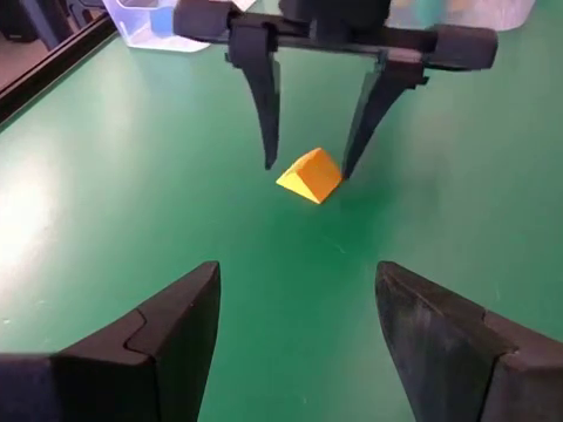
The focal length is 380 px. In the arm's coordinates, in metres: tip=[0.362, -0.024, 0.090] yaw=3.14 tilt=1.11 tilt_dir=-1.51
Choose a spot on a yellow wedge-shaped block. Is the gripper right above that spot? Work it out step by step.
Yellow wedge-shaped block: at (309, 176)
Spot straight below the gripper: (318, 396)
Gap right in the picture ~ 0.007 m (as if seen from straight overhead; perspective puts the point's pixel left of the landing spot)
Gap up in the picture ~ 0.129 m
Picture right, in the arm's axes = (cos(yaw), sin(yaw)) = (cos(3.14), sin(3.14)) = (-1.000, 0.002)
Picture up, in the arm's axes = (-sin(yaw), cos(yaw)) = (-0.002, -1.000)
Move = gap right * picture right + gap up * picture up = 0.007 * (-1.000, 0.002) + 0.129 * (-0.002, -1.000) = (-0.007, -0.129) m
New position = tip + move = (0.362, -0.024) + (-0.007, -0.129) = (0.355, -0.153) m
Length of the move = sqrt((-0.007)**2 + (-0.129)**2) = 0.129 m
Lined up (within 0.02 m)? 0.129 >= 0.02, so no
